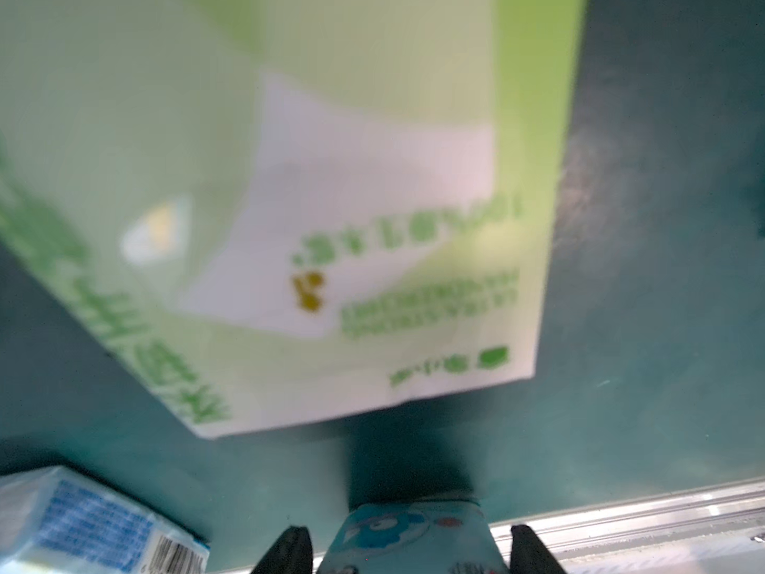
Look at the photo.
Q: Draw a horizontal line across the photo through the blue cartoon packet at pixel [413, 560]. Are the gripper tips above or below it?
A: above
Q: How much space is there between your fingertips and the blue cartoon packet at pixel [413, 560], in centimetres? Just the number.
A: 0.9
